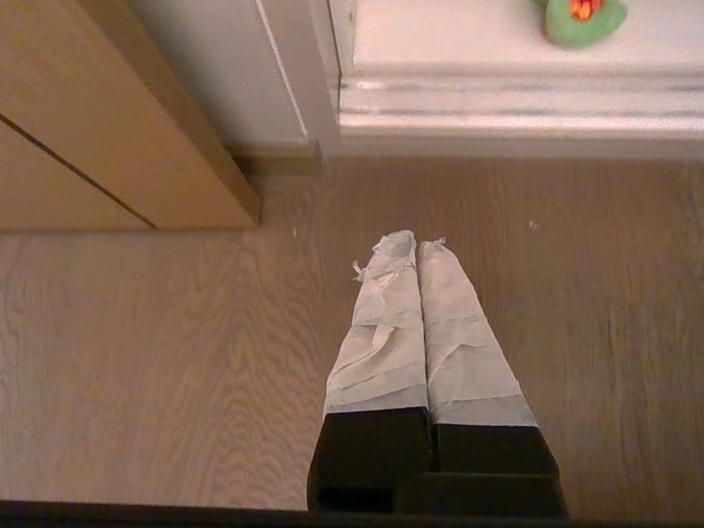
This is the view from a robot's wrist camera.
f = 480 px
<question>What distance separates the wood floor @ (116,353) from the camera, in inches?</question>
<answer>It's roughly 26.3 in from the lens.</answer>
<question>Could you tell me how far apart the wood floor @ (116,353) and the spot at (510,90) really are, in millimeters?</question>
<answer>657 mm or so.</answer>
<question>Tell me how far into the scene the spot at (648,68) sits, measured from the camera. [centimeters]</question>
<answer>It's about 64.1 cm away.</answer>
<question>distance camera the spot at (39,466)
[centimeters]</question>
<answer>About 63.6 cm from the camera.</answer>
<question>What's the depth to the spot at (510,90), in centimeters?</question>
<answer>It's about 65.6 cm away.</answer>
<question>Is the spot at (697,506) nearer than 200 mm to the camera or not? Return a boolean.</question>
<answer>False</answer>
